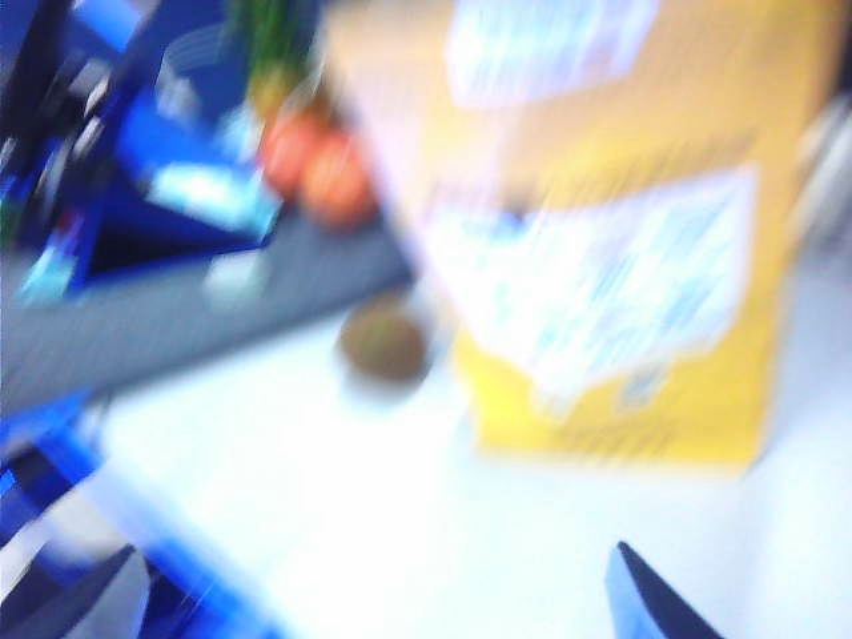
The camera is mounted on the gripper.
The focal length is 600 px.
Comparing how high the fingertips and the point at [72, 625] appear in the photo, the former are higher.
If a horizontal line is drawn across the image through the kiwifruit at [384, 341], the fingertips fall below it.
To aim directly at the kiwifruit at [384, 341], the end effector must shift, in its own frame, down.
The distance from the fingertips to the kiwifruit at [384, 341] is 0.320 meters.
